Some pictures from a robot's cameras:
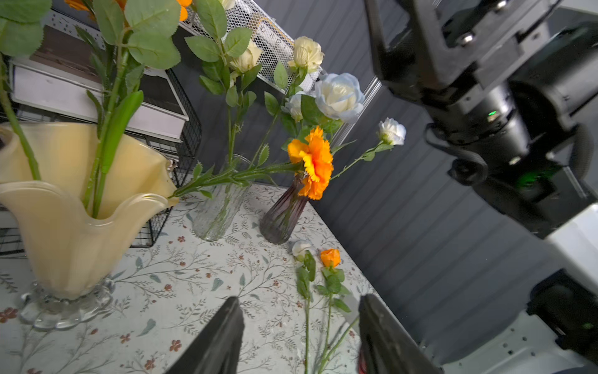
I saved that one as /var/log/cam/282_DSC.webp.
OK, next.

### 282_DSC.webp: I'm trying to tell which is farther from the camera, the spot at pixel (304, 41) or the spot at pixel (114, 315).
That would be the spot at pixel (304, 41).

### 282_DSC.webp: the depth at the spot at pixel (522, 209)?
Looks like 19.7cm.

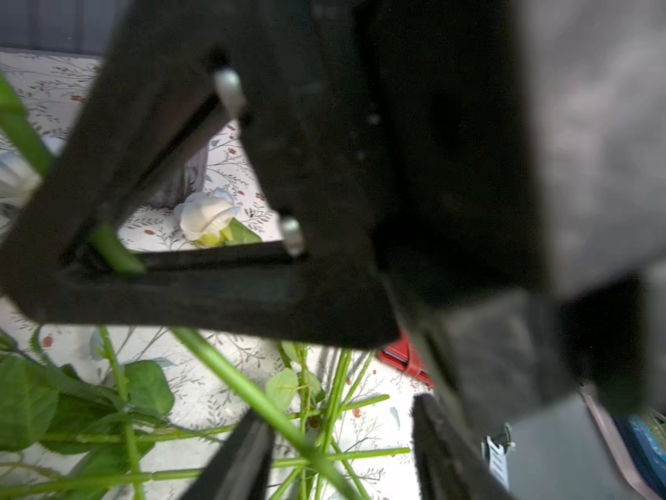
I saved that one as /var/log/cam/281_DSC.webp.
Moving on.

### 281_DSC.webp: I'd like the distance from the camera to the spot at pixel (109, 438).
About 18.9cm.

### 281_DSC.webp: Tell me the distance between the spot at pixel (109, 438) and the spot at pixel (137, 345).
The distance is about 7.0cm.

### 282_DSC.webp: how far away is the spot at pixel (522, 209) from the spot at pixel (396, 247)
I get 61.8cm.

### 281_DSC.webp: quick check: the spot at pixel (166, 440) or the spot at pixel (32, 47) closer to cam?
The spot at pixel (166, 440) is nearer the lens.

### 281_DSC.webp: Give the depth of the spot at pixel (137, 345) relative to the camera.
24.3cm, roughly.

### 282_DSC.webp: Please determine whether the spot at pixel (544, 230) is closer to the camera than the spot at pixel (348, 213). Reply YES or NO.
YES

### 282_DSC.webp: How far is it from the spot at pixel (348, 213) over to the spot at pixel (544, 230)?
Approximately 70.2cm.

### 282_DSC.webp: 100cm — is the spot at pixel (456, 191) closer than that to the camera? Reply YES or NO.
YES

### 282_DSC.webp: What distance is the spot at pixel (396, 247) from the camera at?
Around 76.6cm.

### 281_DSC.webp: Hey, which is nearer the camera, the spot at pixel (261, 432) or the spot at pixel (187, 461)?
Should be the spot at pixel (261, 432).

